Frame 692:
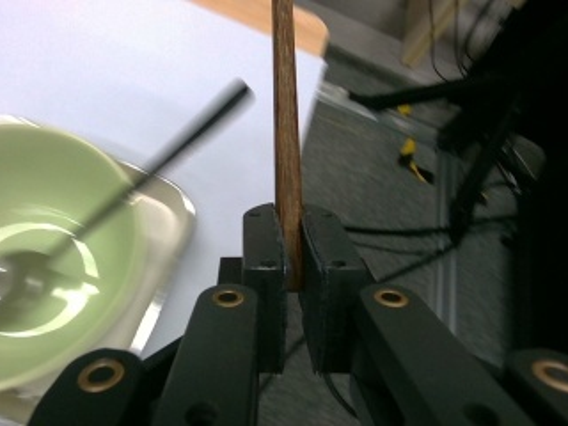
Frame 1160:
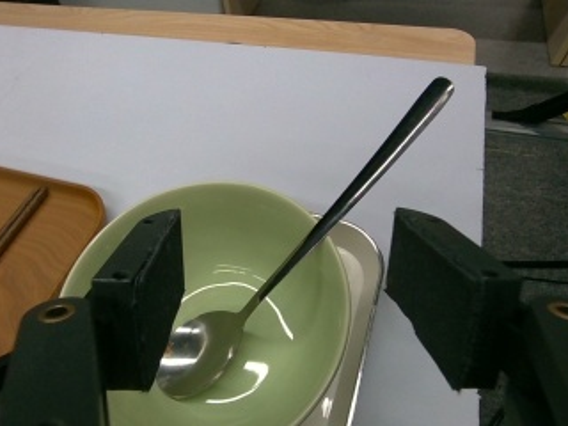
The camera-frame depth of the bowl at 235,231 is 7.8 inches.
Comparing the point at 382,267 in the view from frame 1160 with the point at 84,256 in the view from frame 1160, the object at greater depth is the point at 382,267 in the view from frame 1160.
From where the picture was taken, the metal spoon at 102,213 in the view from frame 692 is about 7.0 inches away.
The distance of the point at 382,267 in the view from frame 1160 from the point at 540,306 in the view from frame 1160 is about 5.6 inches.
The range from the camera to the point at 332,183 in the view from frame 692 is 44.3 inches.
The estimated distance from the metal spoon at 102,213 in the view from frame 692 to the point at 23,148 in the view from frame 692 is 2.1 inches.
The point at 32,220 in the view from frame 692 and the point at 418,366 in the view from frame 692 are 8.6 inches apart.
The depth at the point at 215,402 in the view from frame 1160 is 7.0 inches.
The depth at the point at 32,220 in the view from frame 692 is 8.1 inches.
